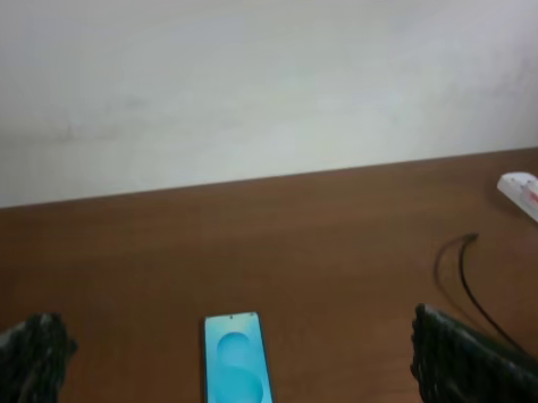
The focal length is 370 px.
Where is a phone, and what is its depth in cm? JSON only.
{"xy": [236, 367], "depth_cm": 40.4}
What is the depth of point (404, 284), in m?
0.497
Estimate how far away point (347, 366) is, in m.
0.408
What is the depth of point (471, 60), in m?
0.615
